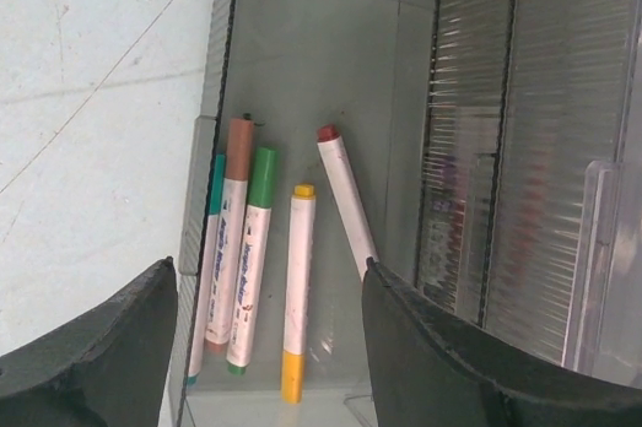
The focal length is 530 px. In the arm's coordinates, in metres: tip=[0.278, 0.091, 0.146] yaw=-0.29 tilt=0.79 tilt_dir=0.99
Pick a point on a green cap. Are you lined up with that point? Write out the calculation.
Green cap: pixel (264, 169)
Spot straight below the gripper: (212, 219)
Error right in the picture ~ 0.032 m
Error up in the picture ~ 0.020 m
Picture right, in the arm's axes = (cos(yaw), sin(yaw)) = (cos(-0.29), sin(-0.29)) = (0.958, -0.286)
Picture up, in the arm's axes = (-sin(yaw), cos(yaw)) = (0.286, 0.958)
Move = error right * picture right + error up * picture up = 0.032 * (0.958, -0.286) + 0.020 * (0.286, 0.958) = (0.036, 0.010) m
Target = tip + move = (0.278, 0.091) + (0.036, 0.010) = (0.314, 0.101) m
Length of the move = sqrt(0.036**2 + 0.010**2) = 0.037 m
Lined up (within 0.02 m)? 0.037 >= 0.02, so no
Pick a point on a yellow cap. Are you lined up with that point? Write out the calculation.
Yellow cap: pixel (290, 360)
Spot straight below the gripper: (212, 219)
Error right in the picture ~ 0.049 m
Error up in the picture ~ -0.088 m
Picture right, in the arm's axes = (cos(yaw), sin(yaw)) = (cos(-0.29), sin(-0.29)) = (0.958, -0.286)
Picture up, in the arm's axes = (-sin(yaw), cos(yaw)) = (0.286, 0.958)
Move = error right * picture right + error up * picture up = 0.049 * (0.958, -0.286) + (-0.088) * (0.286, 0.958) = (0.022, -0.098) m
Target = tip + move = (0.278, 0.091) + (0.022, -0.098) = (0.300, -0.007) m
Length of the move = sqrt(0.022**2 + (-0.098)**2) = 0.100 m
Lined up (within 0.02 m)? 0.100 >= 0.02, so no
